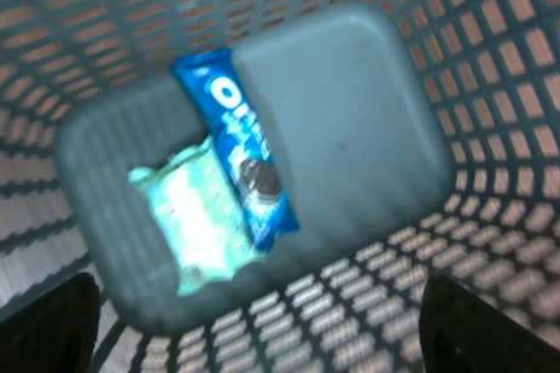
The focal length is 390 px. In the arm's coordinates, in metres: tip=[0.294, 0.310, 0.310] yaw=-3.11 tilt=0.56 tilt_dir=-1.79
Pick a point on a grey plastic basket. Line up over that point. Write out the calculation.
Grey plastic basket: pixel (19, 24)
Where the gripper would land: (207, 219)
Gap right in the image ≈ -0.110 m
Gap up in the image ≈ 0.115 m
Image right, in the arm's axes = (cos(yaw), sin(yaw)) = (cos(-3.11), sin(-3.11)) = (-1.000, -0.032)
Image up, in the arm's axes = (-sin(yaw), cos(yaw)) = (0.032, -1.000)
Move = gap right × image right + gap up × image up = -0.110 × (-1.000, -0.032) + 0.115 × (0.032, -1.000) = (0.114, -0.111) m
New position = tip + move = (0.294, 0.310) + (0.114, -0.111) = (0.408, 0.199) m
Distance to move = √(0.114² + (-0.111)²) = 0.159 m
Already lined up (within 0.02 m)? 0.159 ≥ 0.02, so no
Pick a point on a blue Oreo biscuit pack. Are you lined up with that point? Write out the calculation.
Blue Oreo biscuit pack: pixel (205, 71)
Where the gripper would land: (207, 219)
Gap right in the image ≈ -0.005 m
Gap up in the image ≈ 0.134 m
Image right, in the arm's axes = (cos(yaw), sin(yaw)) = (cos(-3.11), sin(-3.11)) = (-1.000, -0.032)
Image up, in the arm's axes = (-sin(yaw), cos(yaw)) = (0.032, -1.000)
Move = gap right × image right + gap up × image up = -0.005 × (-1.000, -0.032) + 0.134 × (0.032, -1.000) = (0.009, -0.134) m
New position = tip + move = (0.294, 0.310) + (0.009, -0.134) = (0.303, 0.176) m
Distance to move = √(0.009² + (-0.134)²) = 0.134 m
Lined up (within 0.02 m)? 0.134 ≥ 0.02, so no
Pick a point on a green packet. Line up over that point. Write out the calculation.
Green packet: pixel (186, 190)
Where the gripper would land: (207, 219)
Gap right in the image ≈ -0.019 m
Gap up in the image ≈ 0.026 m
Image right, in the arm's axes = (cos(yaw), sin(yaw)) = (cos(-3.11), sin(-3.11)) = (-1.000, -0.032)
Image up, in the arm's axes = (-sin(yaw), cos(yaw)) = (0.032, -1.000)
Move = gap right × image right + gap up × image up = -0.019 × (-1.000, -0.032) + 0.026 × (0.032, -1.000) = (0.020, -0.025) m
New position = tip + move = (0.294, 0.310) + (0.020, -0.025) = (0.314, 0.285) m
Distance to move = √(0.020² + (-0.025)²) = 0.032 m
Already lined up (within 0.02 m)? 0.032 ≥ 0.02, so no
